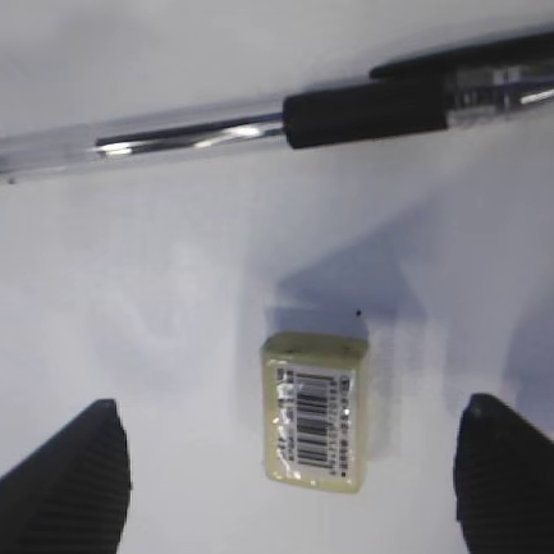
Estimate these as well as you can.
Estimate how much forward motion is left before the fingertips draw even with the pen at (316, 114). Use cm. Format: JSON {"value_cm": 1.9}
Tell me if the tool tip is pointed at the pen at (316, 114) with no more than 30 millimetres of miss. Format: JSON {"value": false}
